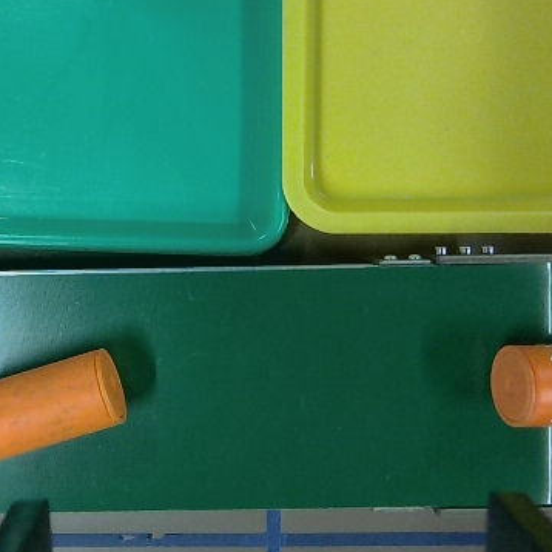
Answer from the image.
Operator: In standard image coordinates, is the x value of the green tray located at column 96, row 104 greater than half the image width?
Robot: no
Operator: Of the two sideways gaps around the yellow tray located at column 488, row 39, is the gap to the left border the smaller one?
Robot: no
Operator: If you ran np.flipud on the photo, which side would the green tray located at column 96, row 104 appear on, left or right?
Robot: left
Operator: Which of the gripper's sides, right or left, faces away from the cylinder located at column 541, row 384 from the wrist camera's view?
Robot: left
